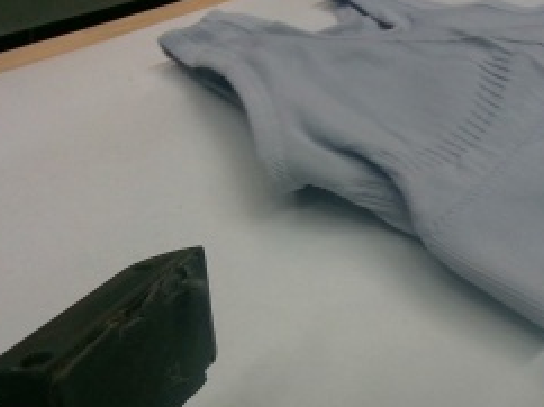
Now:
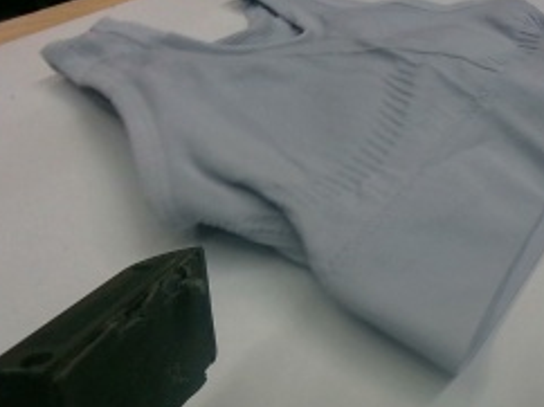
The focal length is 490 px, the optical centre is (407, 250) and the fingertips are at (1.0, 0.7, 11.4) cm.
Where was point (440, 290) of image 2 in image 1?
[538, 258]
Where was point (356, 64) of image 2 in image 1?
[452, 50]
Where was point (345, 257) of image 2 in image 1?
[448, 219]
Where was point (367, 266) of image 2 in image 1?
[469, 229]
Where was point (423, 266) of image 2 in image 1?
[521, 235]
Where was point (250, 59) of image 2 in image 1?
[352, 44]
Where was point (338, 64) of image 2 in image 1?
[434, 50]
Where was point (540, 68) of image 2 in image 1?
out of view
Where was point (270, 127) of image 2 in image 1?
[372, 103]
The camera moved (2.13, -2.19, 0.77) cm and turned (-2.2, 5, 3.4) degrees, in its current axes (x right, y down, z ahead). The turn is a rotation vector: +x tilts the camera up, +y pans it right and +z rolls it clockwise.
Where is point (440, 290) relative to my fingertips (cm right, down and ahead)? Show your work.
Same point in image 1: (538, 258)
Lens distortion: small
Corrected for the turn = (538, 258) rotated by (2.2, -5, -3.4) degrees = (493, 233)
Shift in y = 233 - 290 = -57 px
Pixels from centre = 233 - 250 = -17 px
Depth = (focal length * move down - pixels from centre * move ahead) / shift = (490 * (-2.19) - (-17) * 0.77) / (-57) = (-1073.1 - (-13.09)) / (-57) = -1060.01 / (-57) = 18.6 cm
Right of the camera = (x - centre x) * depth / focal length = (440 - 407) * 18.6 / 490 = 1.3 cm
Down from the camera = (y - centre y) * depth / focal length = (290 - 250) * 18.6 / 490 = 1.5 cm
Offset = (right, down, depth) - fingertips = (1.3, 1.5, 18.6) - (1.0, 0.7, 11.4) = (0.3, 0.8, 7.2) cm
Between the fingers? no
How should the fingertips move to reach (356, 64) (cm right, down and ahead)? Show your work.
Same point in image 1: (452, 50)
Lens distortion: small
Corrected for the turn = (452, 50) rotated by (2.2, -5, -3.4) degrees = (397, 27)
Shift in x = 397 - 356 = 41 px
Pixels from centre = 397 - 407 = -10 px
Depth = (focal length * move right - pixels from centre * move ahead) / shift = (490 * 2.13 - (-10) * 0.77) / 41 = (1043.7 - (-7.7)) / 41 = 1051.4 / 41 = 25.6 cm
Right of the camera = (x - centre x) * depth / focal length = (356 - 407) * 25.6 / 490 = -2.7 cm
Down from the camera = (y - centre y) * depth / focal length = (64 - 250) * 25.6 / 490 = -9.7 cm
Offset = (right, down, depth) - fingertips = (-2.7, -9.7, 25.6) - (1.0, 0.7, 11.4) = (-3.7, -10.4, 14.2) cm
Between the fingers? no
